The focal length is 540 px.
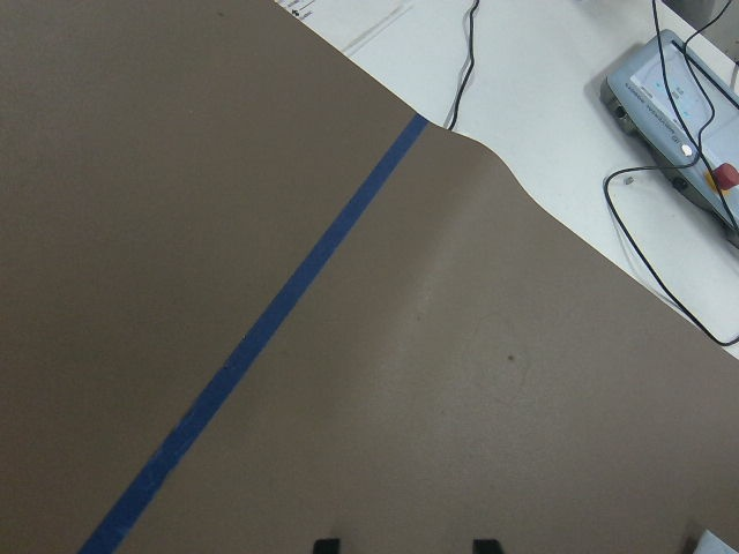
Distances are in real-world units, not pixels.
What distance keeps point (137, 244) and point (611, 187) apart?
1.665ft

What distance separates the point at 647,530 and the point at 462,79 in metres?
0.443

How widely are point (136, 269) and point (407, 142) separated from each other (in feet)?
0.597

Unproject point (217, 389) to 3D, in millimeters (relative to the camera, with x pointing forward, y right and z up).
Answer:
(234, -66, -48)

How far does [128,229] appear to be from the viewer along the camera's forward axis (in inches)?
9.75

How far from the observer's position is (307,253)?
0.917 ft

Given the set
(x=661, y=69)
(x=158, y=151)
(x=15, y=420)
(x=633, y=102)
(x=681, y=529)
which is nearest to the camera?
(x=15, y=420)

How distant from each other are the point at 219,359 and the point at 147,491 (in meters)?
0.059

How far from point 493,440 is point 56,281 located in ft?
0.718

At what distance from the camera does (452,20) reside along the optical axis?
1.959ft

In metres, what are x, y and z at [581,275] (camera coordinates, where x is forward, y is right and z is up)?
(0.354, 0.139, 0.003)

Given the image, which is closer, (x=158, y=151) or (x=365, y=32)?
(x=158, y=151)

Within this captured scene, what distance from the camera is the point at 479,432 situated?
276 mm

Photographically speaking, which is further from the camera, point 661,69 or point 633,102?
point 661,69

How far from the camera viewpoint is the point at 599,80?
667 millimetres

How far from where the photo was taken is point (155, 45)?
297 mm

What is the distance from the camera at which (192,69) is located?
0.982 ft

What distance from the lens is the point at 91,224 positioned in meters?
0.242

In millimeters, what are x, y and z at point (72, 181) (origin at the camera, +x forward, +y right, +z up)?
(247, -137, 45)

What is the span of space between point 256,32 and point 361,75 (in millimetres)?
70

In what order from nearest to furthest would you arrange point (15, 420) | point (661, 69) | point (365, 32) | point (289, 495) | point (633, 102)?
point (15, 420) < point (289, 495) < point (365, 32) < point (633, 102) < point (661, 69)

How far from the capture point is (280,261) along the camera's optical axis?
272 millimetres
